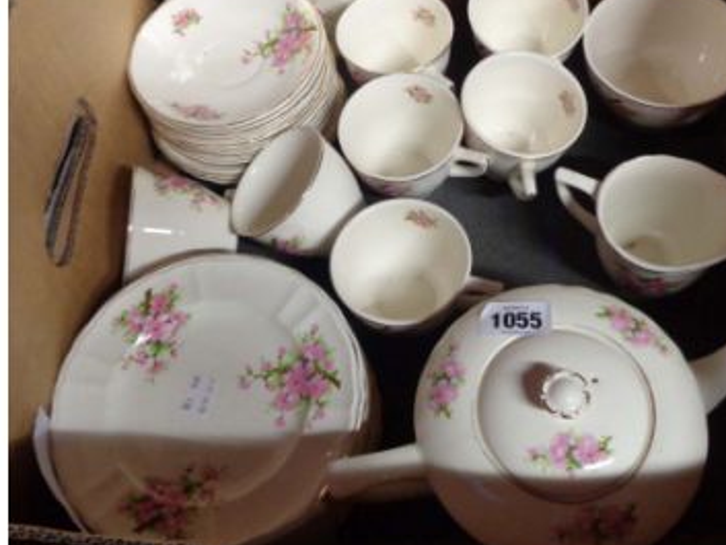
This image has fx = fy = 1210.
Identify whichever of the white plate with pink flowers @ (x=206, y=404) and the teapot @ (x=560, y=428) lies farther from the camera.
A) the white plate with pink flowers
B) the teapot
A) the white plate with pink flowers
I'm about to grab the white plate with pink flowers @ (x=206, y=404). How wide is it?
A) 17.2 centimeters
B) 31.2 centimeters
A) 17.2 centimeters
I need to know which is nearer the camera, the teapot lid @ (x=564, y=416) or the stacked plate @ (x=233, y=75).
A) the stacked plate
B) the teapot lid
B) the teapot lid
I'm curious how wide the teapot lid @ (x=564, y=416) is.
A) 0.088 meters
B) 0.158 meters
A) 0.088 meters
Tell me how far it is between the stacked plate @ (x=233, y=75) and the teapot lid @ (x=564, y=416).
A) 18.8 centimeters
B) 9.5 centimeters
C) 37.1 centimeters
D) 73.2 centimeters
C) 37.1 centimeters
